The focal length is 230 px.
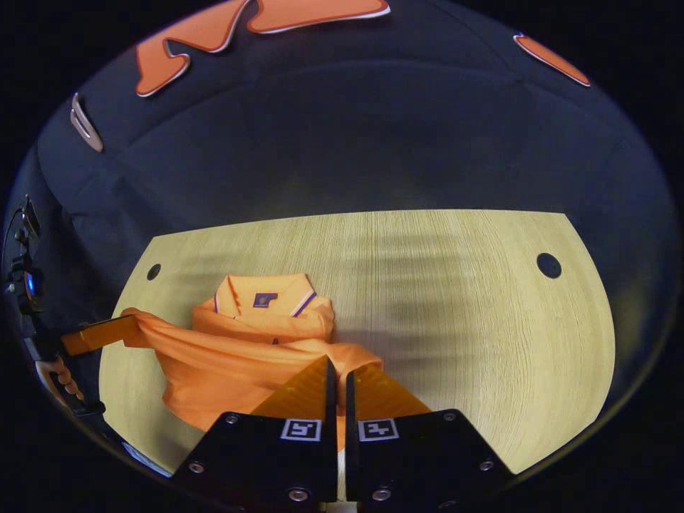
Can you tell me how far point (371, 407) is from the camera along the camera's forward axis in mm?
82

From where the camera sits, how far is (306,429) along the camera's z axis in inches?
2.34

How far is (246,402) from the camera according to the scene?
202 millimetres

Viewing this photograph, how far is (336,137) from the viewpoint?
265 mm

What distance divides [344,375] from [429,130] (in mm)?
309

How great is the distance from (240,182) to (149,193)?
0.272 meters

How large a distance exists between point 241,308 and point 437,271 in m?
0.302

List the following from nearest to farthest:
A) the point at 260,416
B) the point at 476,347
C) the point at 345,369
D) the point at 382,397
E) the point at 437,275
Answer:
the point at 260,416, the point at 382,397, the point at 345,369, the point at 476,347, the point at 437,275

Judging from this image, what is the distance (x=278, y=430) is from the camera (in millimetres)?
57

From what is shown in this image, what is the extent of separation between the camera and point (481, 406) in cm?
17.3

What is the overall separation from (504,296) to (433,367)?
153 mm

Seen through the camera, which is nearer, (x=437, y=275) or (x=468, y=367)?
(x=468, y=367)

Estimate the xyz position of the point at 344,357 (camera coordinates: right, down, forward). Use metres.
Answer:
(0.002, 0.073, 0.133)

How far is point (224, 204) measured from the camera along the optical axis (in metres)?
0.410

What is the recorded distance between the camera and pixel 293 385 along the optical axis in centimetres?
10.0

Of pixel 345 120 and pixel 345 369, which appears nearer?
pixel 345 369

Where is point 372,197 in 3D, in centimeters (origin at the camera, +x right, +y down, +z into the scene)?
(5.2, -11.2, 36.9)

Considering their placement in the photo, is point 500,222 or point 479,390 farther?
point 500,222

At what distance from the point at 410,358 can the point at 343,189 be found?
29.8cm

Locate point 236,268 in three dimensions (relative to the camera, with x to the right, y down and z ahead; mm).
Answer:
(-191, 25, 382)

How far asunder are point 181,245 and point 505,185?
2.292 ft

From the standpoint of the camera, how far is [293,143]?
0.278 m

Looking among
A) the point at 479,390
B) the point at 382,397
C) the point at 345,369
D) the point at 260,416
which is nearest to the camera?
the point at 260,416
